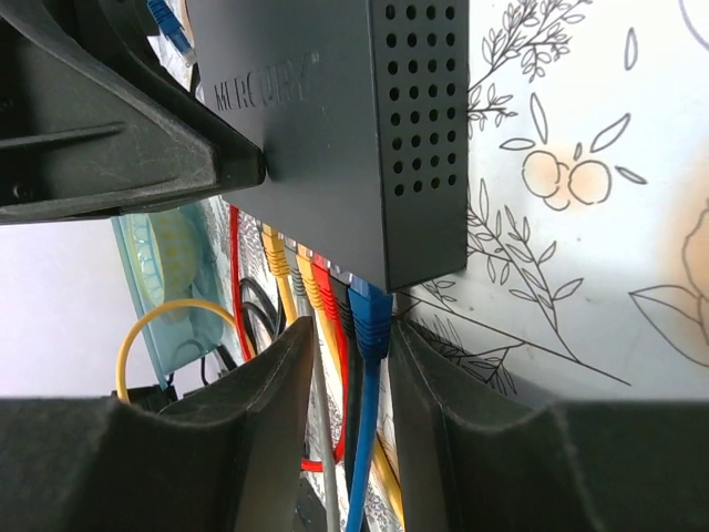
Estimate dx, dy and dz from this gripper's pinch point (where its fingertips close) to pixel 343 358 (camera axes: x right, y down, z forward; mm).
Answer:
(-3, 15, 22)

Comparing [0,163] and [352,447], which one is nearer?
[0,163]

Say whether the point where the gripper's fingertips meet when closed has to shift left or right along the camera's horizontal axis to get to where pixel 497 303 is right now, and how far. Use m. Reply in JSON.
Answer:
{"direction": "right", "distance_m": 0.036}

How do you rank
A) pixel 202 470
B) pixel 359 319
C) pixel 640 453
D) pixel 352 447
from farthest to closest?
pixel 352 447, pixel 359 319, pixel 202 470, pixel 640 453

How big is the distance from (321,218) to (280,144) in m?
0.032

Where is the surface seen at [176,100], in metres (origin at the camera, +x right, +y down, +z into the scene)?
(-0.065, -0.062, 0.158)

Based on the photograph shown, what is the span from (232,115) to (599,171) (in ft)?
0.479

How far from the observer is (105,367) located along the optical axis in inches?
29.36

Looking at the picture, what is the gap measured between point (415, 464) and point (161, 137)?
11.9 cm

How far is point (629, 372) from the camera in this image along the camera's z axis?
0.264ft

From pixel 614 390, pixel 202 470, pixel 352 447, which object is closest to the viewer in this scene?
pixel 202 470

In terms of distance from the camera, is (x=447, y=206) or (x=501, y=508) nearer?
(x=501, y=508)

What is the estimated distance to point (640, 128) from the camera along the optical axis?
0.069 meters

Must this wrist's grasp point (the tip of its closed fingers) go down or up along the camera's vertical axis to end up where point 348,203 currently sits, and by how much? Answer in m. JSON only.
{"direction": "up", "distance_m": 0.036}

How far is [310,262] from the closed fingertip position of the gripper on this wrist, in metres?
0.031

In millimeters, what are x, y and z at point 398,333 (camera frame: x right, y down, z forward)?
(13, 18, 128)

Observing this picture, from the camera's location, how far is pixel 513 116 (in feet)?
0.292

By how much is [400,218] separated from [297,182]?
0.047m

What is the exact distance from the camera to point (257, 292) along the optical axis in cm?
30.3

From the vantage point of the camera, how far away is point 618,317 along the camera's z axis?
80 millimetres

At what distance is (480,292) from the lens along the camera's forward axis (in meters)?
0.111

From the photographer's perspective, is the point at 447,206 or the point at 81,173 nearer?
the point at 447,206

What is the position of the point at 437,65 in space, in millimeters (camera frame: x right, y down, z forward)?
(17, -44, 92)

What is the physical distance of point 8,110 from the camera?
14.4cm

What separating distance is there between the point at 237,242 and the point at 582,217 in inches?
11.03

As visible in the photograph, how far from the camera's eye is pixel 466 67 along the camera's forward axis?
0.096 meters

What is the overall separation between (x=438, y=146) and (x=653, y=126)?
42 mm
